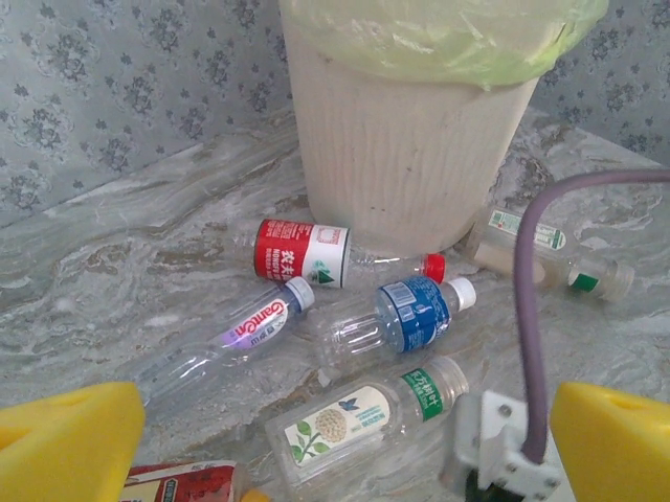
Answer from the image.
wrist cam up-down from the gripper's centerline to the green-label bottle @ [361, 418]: down 16.7 cm
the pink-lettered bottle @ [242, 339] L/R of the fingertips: left
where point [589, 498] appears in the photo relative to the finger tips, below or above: below
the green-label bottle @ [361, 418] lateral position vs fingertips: right 1.3 cm
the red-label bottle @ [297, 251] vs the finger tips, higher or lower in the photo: higher
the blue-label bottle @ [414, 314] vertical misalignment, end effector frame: down 13.2 cm
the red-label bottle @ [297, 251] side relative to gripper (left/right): left
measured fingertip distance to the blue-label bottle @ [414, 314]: 27.3 cm
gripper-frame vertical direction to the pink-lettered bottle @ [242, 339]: down
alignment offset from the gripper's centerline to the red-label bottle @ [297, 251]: left 4.6 cm; down 10.3 cm
